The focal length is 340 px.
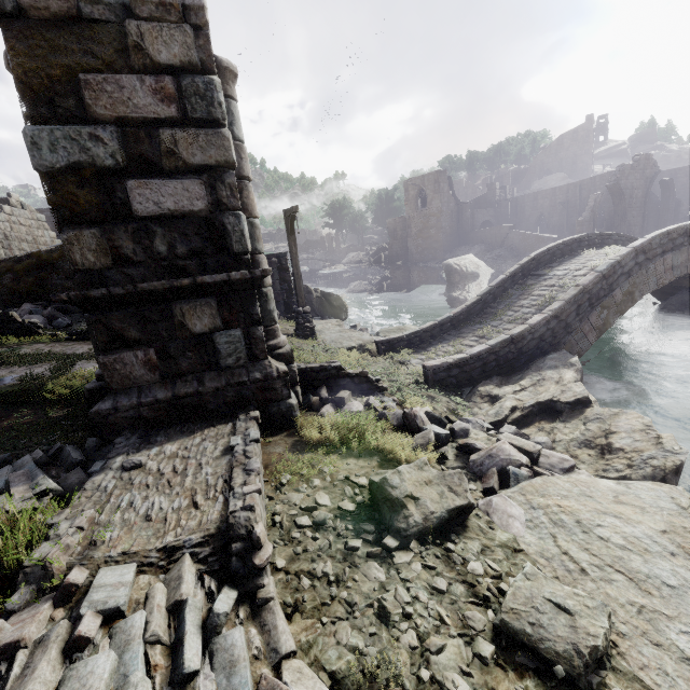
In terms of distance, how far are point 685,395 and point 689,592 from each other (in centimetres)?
1035

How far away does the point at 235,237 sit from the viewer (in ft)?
18.1

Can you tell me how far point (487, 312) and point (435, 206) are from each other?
37485mm

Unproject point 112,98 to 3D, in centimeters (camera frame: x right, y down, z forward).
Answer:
(-318, -337, 471)

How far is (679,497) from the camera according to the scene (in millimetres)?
4398

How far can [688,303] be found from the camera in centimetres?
1502

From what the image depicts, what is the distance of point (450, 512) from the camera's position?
13.1ft

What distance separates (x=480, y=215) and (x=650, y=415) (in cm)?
4575

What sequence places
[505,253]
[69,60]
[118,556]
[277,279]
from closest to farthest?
1. [118,556]
2. [69,60]
3. [277,279]
4. [505,253]

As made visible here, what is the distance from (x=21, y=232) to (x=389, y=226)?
1818 inches

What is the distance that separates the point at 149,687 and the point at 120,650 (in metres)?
0.33

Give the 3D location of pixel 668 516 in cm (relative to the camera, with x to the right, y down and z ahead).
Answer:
(381, 202, 406)

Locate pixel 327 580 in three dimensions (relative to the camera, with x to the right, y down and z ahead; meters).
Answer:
(-0.17, 2.26, 3.32)

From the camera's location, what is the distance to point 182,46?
485 cm

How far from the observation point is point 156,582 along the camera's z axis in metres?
3.00

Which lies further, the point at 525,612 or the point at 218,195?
the point at 218,195

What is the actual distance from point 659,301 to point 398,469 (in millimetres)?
21928

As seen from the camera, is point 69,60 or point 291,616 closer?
point 291,616

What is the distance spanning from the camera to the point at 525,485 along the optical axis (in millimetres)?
4949

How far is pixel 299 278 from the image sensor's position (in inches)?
511

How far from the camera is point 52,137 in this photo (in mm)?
4582

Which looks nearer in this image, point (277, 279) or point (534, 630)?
point (534, 630)

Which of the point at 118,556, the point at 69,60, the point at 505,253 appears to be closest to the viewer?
the point at 118,556
